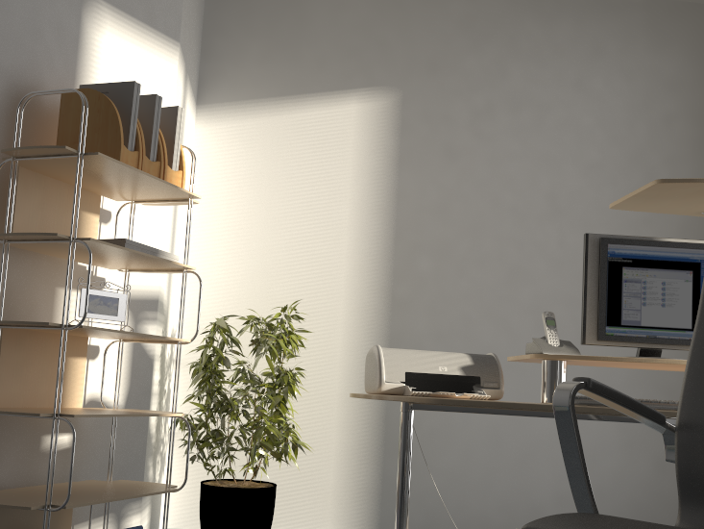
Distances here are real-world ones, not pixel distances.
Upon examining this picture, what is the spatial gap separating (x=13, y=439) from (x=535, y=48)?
330 cm

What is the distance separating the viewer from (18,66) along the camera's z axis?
9.09 feet

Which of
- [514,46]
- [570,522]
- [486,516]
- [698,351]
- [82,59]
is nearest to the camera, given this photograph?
[570,522]

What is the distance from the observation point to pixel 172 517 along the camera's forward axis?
4112mm

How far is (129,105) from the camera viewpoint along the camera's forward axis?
2.74 m

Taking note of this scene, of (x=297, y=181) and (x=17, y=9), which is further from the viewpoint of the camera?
(x=297, y=181)

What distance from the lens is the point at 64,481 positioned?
294 cm

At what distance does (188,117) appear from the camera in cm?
411

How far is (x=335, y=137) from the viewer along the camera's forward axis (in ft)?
14.6

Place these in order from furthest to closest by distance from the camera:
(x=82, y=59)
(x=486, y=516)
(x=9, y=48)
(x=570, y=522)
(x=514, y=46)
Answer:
(x=514, y=46) → (x=486, y=516) → (x=82, y=59) → (x=9, y=48) → (x=570, y=522)

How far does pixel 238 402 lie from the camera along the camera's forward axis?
3638 millimetres

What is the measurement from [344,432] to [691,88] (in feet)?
8.75

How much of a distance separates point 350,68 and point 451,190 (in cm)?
83

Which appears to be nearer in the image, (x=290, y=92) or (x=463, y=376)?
(x=463, y=376)

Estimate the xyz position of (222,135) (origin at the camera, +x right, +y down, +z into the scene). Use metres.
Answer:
(-0.66, -0.66, 4.40)

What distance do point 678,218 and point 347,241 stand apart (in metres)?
1.81

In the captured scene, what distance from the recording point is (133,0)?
333cm

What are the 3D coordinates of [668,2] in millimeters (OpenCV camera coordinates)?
(1763, -1454, 4745)

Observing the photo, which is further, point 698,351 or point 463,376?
point 463,376

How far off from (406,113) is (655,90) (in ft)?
4.57

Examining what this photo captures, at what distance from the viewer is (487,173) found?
14.8 ft

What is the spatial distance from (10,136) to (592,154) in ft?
9.87

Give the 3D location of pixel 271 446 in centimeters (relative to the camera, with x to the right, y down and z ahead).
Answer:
(-33, 75, 349)
